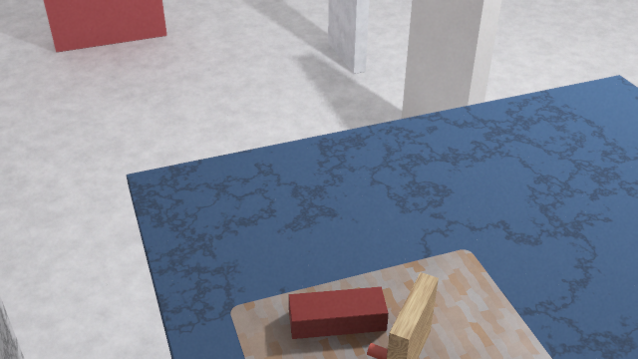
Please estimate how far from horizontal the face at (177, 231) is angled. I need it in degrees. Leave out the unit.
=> 0
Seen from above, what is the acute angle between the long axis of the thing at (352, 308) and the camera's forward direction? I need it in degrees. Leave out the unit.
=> 83
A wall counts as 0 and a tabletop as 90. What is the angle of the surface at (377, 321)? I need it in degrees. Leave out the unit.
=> 0
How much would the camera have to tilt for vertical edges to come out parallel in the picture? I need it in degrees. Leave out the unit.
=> 37
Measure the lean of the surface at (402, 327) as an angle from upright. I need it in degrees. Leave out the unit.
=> 90
